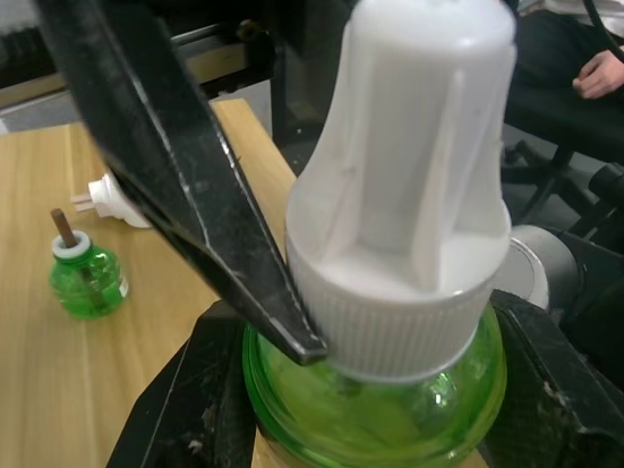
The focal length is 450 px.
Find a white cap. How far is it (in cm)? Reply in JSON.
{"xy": [398, 222], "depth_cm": 5.2}
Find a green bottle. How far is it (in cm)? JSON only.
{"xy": [88, 282], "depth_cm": 26.1}
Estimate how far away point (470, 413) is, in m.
0.066
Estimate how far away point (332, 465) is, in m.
0.063
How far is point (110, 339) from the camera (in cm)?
27.6
